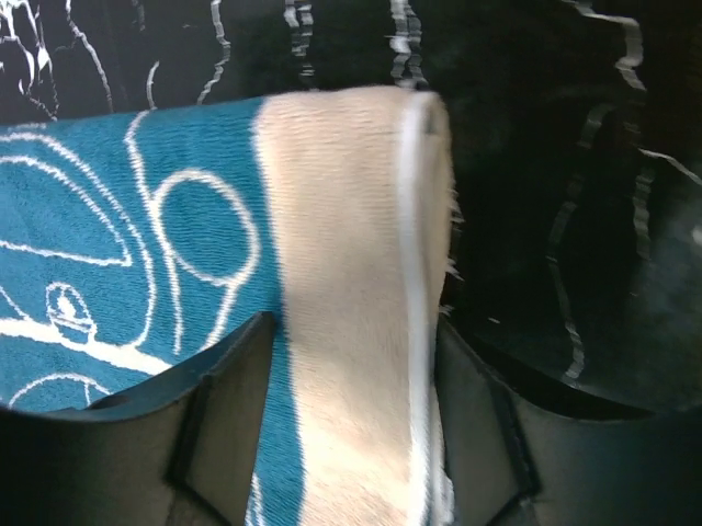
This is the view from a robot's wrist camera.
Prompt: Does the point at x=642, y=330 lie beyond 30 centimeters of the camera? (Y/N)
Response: N.

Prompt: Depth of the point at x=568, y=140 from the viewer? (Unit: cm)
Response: 12 centimeters from the camera.

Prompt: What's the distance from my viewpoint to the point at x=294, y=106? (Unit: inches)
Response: The point at x=294, y=106 sits about 5 inches away.

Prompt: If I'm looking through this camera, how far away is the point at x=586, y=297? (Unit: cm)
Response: Close to 13 centimeters.

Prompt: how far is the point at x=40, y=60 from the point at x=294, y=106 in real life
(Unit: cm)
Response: About 16 centimeters, straight-line.

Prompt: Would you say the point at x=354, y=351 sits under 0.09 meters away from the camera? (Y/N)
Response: N.

